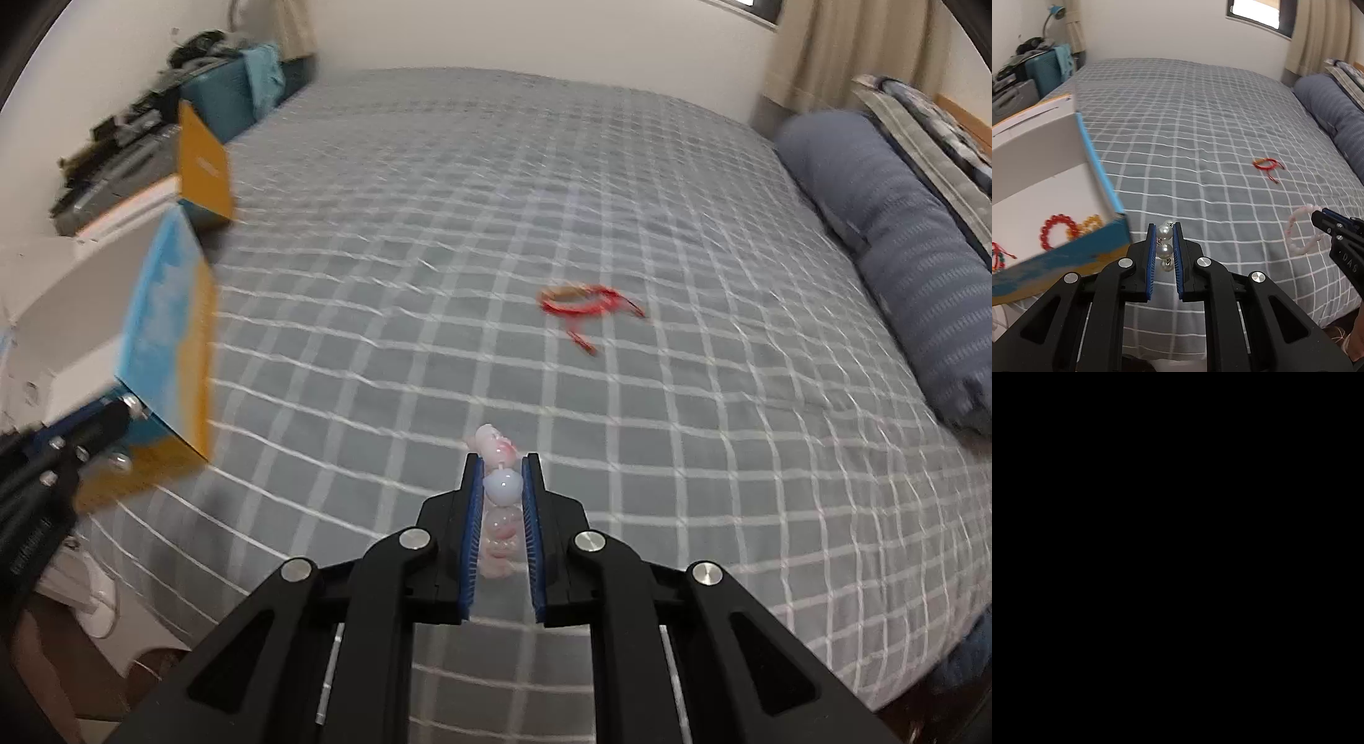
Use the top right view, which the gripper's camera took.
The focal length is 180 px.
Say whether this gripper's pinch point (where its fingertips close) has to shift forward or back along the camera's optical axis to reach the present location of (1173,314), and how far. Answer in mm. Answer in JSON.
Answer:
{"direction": "forward", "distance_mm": 48}

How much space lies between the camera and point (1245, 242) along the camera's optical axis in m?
0.256

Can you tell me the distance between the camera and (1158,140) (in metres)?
0.406

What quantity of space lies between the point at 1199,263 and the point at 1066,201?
0.281m

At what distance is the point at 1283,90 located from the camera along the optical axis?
0.882 meters

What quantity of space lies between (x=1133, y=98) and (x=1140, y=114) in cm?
15.4

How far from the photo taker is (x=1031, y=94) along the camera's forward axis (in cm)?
56.6

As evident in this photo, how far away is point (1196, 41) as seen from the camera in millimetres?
845

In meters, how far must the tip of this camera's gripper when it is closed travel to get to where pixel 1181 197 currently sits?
0.171

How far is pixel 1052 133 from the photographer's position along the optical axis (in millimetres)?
242

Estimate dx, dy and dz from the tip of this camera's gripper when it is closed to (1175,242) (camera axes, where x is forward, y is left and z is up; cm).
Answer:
(-3.3, -1.0, 0.4)

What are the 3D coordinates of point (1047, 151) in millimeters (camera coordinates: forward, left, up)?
(254, 240, 65)

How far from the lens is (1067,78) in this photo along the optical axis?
77.1cm

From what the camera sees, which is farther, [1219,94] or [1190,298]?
[1219,94]

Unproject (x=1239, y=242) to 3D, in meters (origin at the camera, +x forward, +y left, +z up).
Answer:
(0.255, -0.097, -0.088)

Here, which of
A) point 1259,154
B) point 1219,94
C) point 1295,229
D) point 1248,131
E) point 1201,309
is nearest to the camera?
point 1201,309

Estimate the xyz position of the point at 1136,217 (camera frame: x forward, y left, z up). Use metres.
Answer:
(0.264, 0.064, -0.048)

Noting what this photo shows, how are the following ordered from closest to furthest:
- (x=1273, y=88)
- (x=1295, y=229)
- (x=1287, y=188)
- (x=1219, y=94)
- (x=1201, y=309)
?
1. (x=1201, y=309)
2. (x=1295, y=229)
3. (x=1287, y=188)
4. (x=1219, y=94)
5. (x=1273, y=88)

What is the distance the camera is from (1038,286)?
140mm

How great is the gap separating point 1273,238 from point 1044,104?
2.125ft

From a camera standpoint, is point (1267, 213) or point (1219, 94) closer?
point (1267, 213)

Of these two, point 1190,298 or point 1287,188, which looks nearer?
point 1190,298

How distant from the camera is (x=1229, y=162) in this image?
0.375 m

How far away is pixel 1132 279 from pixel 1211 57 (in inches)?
49.78

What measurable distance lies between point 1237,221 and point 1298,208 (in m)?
0.160

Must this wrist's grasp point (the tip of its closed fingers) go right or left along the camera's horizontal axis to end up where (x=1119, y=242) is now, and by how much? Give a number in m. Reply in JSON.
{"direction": "left", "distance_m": 0.051}

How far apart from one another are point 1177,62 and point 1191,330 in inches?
47.78
